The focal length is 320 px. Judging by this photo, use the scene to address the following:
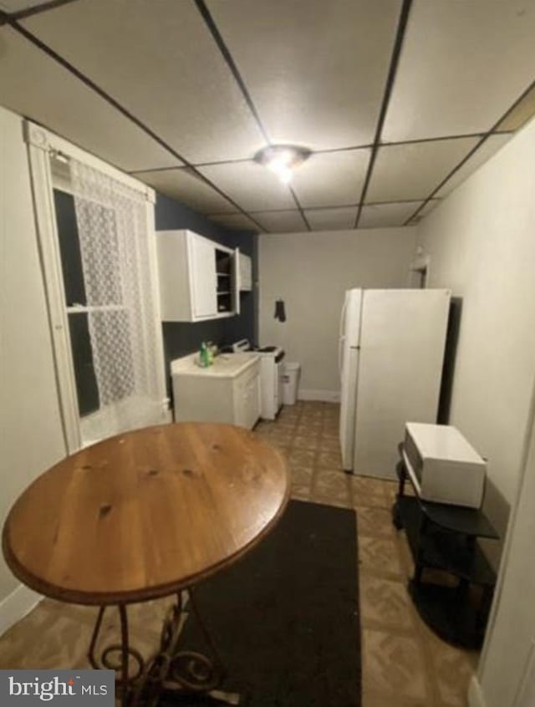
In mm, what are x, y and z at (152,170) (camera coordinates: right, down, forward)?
(-772, -1227, 2158)

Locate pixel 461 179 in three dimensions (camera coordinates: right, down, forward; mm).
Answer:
(1392, -1254, 2311)

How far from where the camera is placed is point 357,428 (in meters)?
2.75

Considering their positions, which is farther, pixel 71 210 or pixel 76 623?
pixel 71 210

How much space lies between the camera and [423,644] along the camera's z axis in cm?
145

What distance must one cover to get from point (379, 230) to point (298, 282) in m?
1.23

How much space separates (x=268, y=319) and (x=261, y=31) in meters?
3.69

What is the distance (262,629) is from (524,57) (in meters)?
2.52

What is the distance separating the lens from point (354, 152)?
6.17 ft

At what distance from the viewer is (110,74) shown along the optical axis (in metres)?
1.20

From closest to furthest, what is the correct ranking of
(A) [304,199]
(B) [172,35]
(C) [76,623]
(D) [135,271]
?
(B) [172,35] < (C) [76,623] < (D) [135,271] < (A) [304,199]

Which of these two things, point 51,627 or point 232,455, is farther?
point 51,627

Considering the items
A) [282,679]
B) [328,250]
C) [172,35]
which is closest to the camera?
[172,35]

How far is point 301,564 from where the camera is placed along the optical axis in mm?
1896

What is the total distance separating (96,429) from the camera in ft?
6.80

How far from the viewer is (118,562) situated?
2.51 ft

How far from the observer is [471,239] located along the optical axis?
2.21 m

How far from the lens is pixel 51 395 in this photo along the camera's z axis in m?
1.72

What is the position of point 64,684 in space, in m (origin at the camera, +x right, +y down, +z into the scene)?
(-0.67, 1.09, 1.05)

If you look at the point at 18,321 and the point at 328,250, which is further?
the point at 328,250

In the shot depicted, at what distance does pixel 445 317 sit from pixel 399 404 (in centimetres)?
76

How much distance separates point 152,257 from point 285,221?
5.81ft

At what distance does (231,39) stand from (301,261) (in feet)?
11.2
